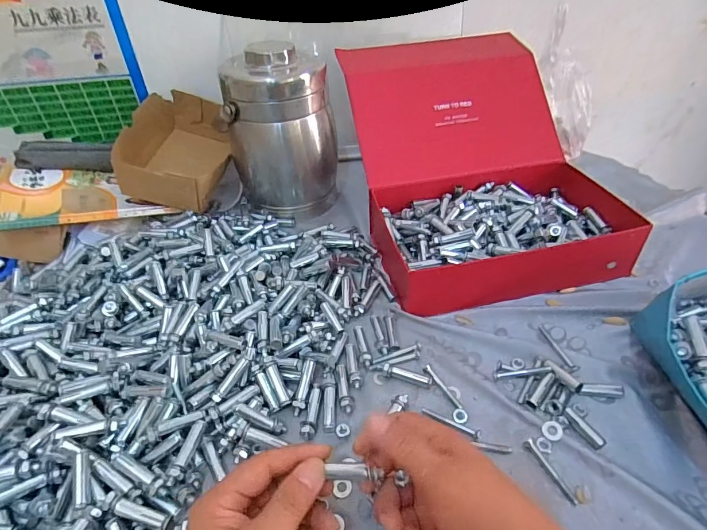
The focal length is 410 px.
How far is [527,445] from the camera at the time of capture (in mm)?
364

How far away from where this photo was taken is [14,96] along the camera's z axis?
66.3 centimetres

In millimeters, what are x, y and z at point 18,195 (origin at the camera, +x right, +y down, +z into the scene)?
(-489, -101, 598)

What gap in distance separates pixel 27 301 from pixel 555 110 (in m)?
0.80

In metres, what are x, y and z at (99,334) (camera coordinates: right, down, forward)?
(-0.292, 0.079, 0.470)

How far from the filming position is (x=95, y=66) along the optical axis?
26.01 inches

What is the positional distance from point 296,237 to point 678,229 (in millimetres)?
555

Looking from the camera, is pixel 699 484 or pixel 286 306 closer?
pixel 699 484

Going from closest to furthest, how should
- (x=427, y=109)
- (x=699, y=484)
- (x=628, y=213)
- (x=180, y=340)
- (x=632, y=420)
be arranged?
(x=699, y=484) → (x=632, y=420) → (x=180, y=340) → (x=628, y=213) → (x=427, y=109)

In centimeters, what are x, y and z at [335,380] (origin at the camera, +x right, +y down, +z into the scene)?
(-1.8, 11.7, 41.6)

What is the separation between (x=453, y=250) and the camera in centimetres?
47.6

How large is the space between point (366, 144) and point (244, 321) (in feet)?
0.98

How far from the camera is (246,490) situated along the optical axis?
10.36 inches

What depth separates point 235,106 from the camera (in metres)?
0.55

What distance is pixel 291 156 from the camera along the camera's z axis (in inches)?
23.86

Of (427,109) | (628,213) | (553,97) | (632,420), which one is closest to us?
(632,420)

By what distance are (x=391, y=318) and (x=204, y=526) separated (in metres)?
0.28

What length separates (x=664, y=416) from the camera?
15.12 inches

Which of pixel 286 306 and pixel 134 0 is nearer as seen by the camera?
pixel 286 306

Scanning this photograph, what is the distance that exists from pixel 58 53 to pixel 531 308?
787 millimetres

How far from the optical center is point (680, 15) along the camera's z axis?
0.83 m

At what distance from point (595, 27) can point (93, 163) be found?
1.01 m

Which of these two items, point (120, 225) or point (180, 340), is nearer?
point (180, 340)
